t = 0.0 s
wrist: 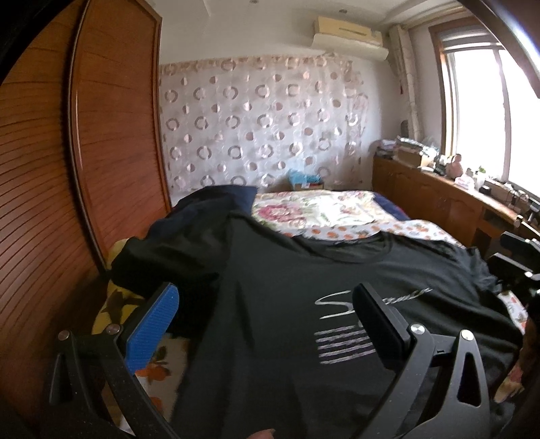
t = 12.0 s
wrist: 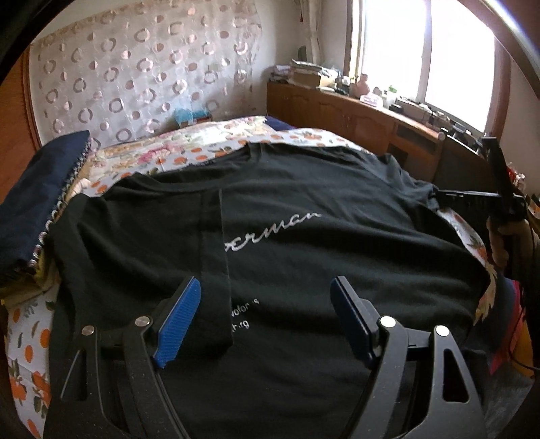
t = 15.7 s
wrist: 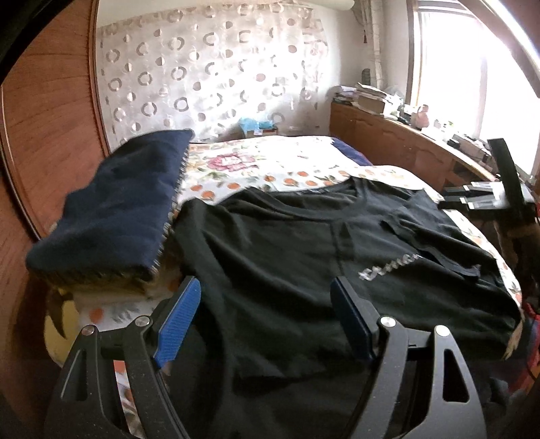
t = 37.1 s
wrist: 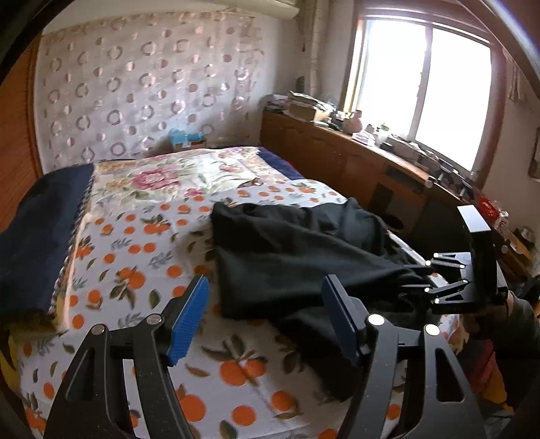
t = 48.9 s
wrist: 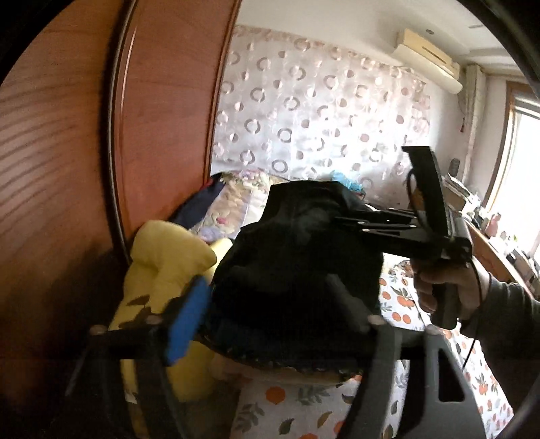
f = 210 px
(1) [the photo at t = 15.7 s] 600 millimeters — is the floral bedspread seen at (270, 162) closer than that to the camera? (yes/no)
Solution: No.
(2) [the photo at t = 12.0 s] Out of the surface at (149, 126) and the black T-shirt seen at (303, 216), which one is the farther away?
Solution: The surface at (149, 126).
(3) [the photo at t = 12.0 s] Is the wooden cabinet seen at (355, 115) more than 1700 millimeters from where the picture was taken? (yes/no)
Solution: No.
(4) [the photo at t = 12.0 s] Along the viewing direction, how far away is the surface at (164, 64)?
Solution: 1215 millimeters.
